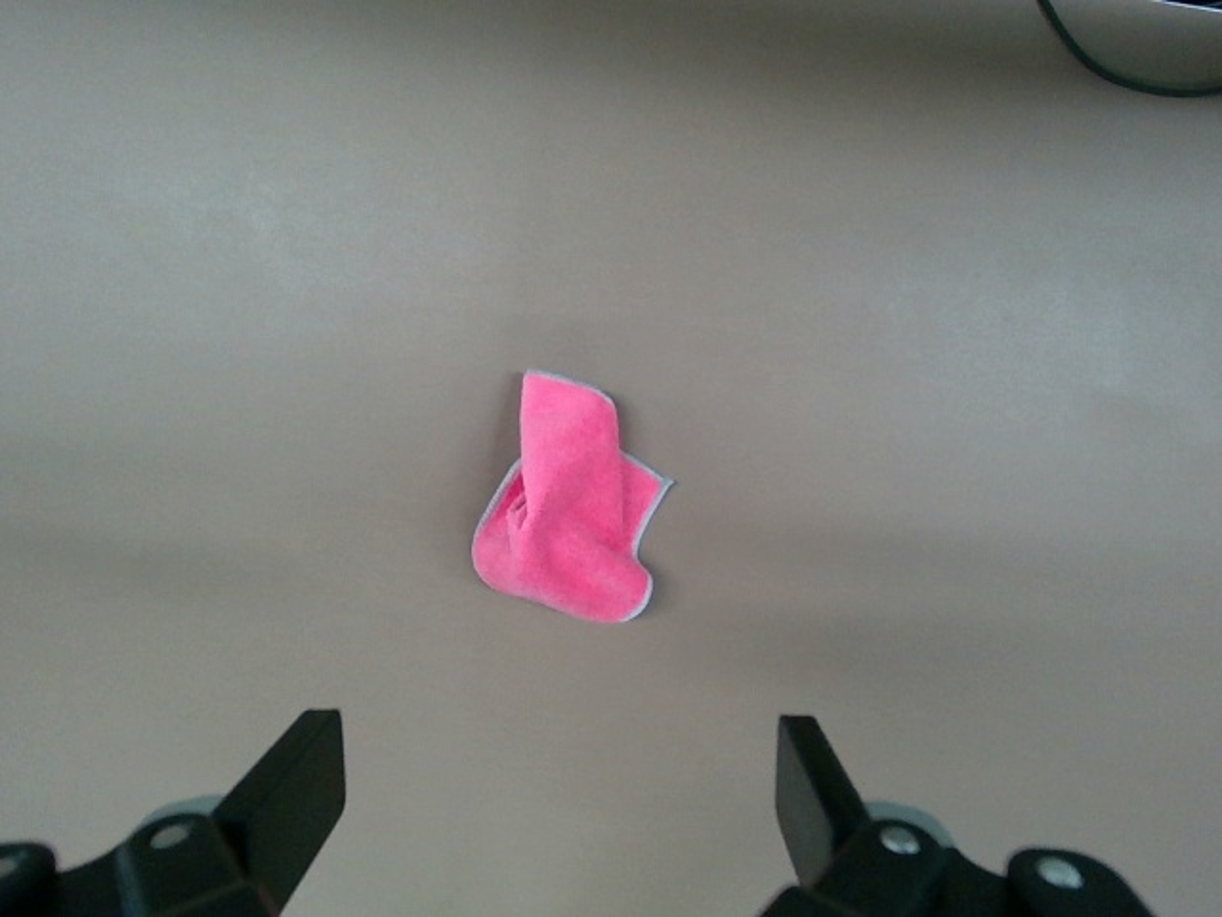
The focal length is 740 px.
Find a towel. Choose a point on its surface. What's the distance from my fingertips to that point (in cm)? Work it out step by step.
Where the fingertips would meet: at (567, 730), depth ≈ 16.4 cm
Towel: at (569, 511), depth ≈ 54.4 cm
Ahead = object depth − fingertip depth = 54.4 − 16.4 = 38.0 cm
Right of the fingertips ≈ -2.3 cm
Down from the fingertips ≈ -2.3 cm
Total distance = √(ahead² + right² + down²) = √(38.0² + (-2.3)² + (-2.3)²) = 38.1 cm
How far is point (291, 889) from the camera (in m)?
0.127
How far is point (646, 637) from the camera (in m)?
0.609
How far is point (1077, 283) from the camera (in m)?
0.573
